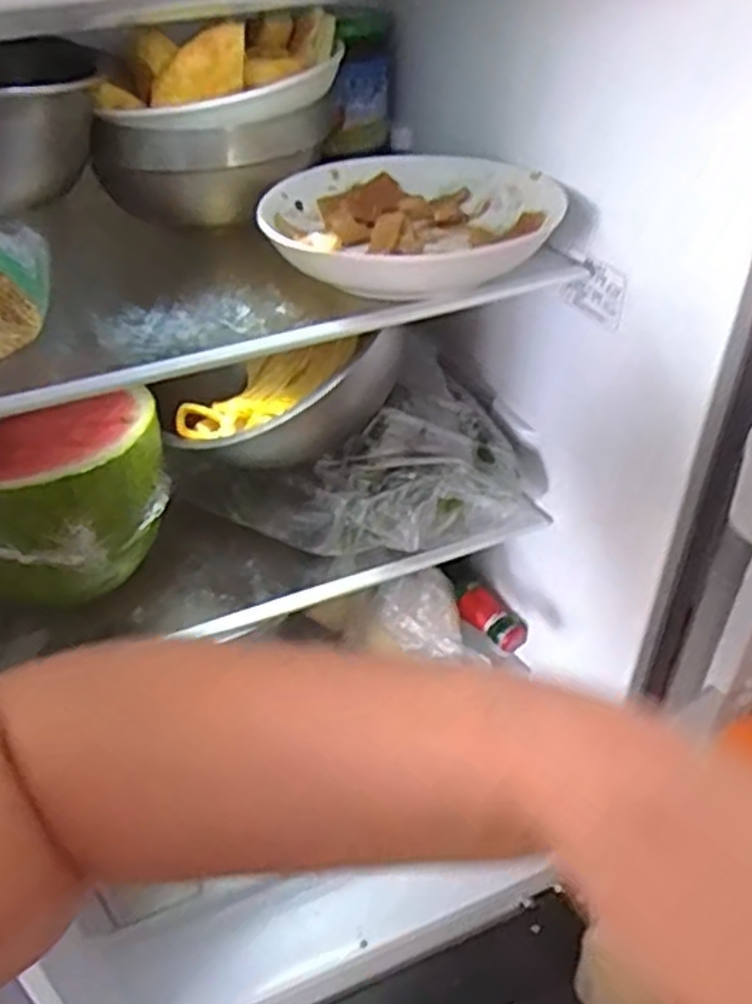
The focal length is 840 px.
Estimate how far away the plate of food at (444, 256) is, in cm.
53.8
